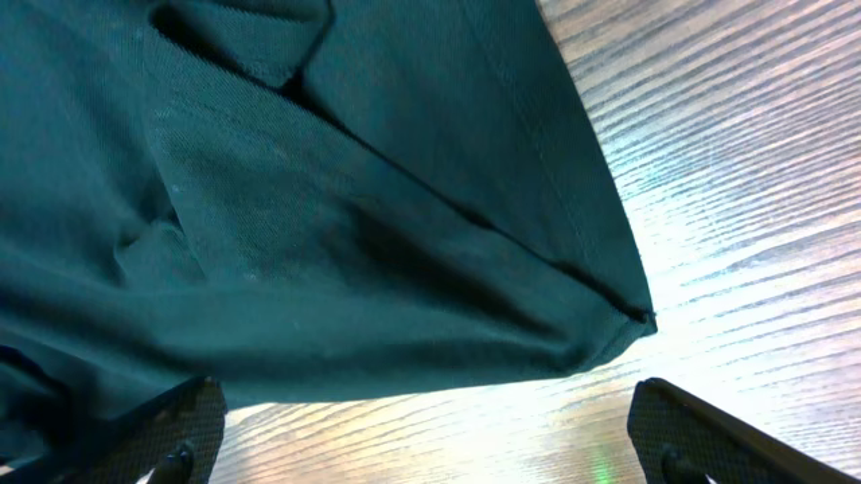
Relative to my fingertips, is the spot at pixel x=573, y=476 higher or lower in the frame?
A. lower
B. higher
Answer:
A. lower
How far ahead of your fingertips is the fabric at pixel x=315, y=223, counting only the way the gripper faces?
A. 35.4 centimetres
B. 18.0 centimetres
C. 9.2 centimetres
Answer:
C. 9.2 centimetres
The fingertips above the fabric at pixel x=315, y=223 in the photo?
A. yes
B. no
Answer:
B. no
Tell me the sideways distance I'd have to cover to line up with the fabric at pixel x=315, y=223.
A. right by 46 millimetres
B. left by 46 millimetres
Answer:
B. left by 46 millimetres
